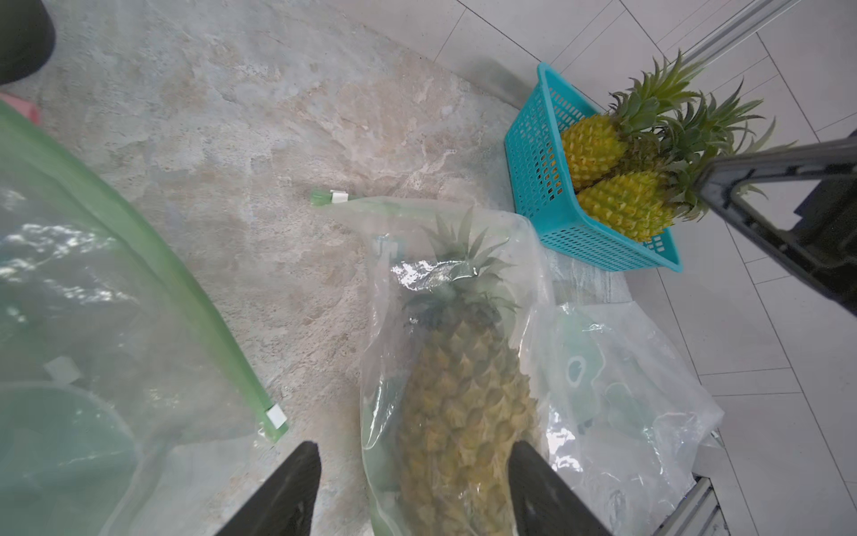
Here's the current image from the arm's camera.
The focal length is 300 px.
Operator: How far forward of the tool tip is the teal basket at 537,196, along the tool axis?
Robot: Approximately 14.5 inches.
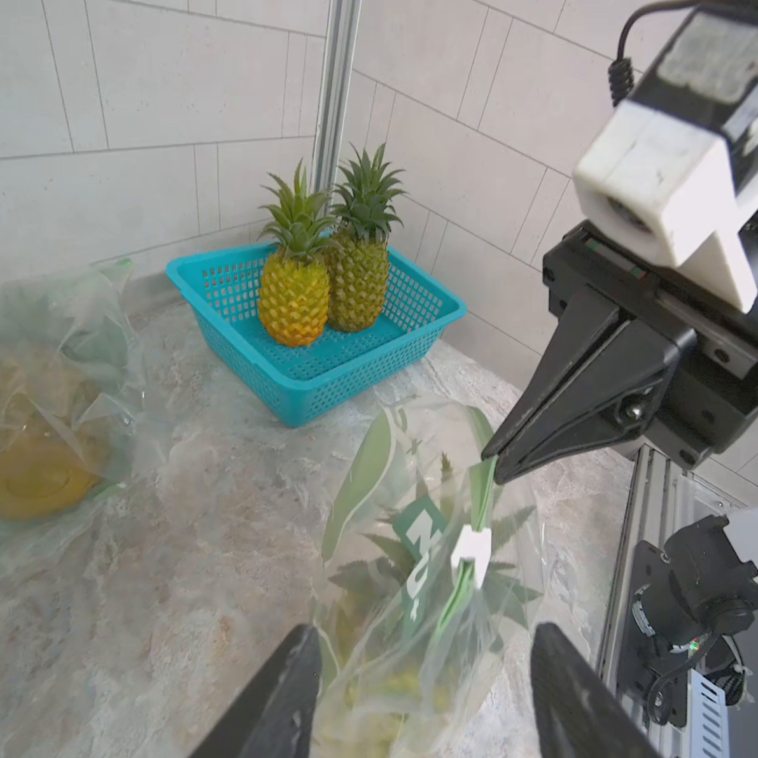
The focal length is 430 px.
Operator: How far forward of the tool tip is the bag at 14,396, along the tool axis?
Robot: Approximately 8.7 inches.
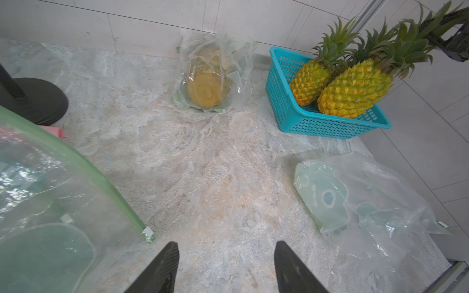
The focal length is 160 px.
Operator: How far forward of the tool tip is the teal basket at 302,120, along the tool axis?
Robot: Approximately 13.4 inches.
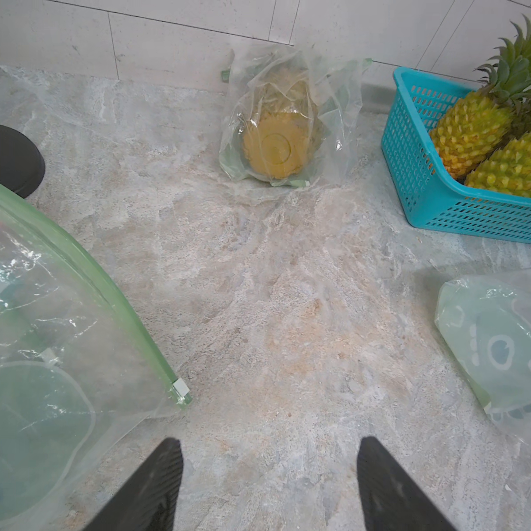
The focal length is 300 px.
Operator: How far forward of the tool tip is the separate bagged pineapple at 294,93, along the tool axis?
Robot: Approximately 12.5 inches.
